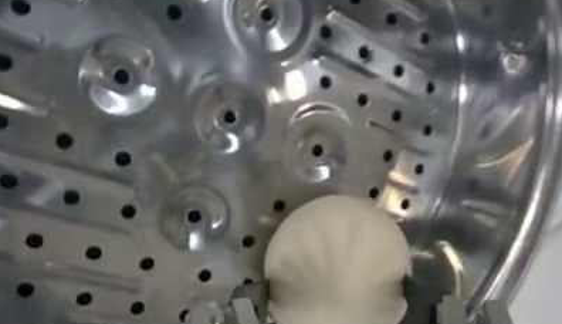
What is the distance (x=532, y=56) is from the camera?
21.8 centimetres

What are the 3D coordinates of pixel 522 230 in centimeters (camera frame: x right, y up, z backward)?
(12.5, -3.5, -23.0)

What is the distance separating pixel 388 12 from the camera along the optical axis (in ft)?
0.822

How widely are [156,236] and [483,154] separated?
0.589ft

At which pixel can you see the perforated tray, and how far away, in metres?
[115, 127], 0.215 metres

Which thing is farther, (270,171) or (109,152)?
(270,171)

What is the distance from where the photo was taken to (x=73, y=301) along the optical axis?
0.738 ft

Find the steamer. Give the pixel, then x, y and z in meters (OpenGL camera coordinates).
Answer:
(540, 127), at (0.129, 0.017, -0.222)

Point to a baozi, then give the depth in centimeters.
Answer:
[334,265], 23.9 centimeters

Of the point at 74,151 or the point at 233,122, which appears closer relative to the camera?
the point at 74,151

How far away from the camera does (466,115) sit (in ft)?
0.877

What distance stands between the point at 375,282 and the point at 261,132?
0.314 ft

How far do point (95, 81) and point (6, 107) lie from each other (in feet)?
0.116

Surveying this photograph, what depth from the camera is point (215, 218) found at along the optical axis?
24.0 centimetres

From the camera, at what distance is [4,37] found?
0.633ft

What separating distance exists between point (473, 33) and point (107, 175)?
0.660ft

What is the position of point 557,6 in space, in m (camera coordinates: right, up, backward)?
(0.122, 0.069, -0.199)

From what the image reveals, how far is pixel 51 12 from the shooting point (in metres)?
0.197

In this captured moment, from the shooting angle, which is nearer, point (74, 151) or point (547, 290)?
point (74, 151)

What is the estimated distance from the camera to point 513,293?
0.242 metres
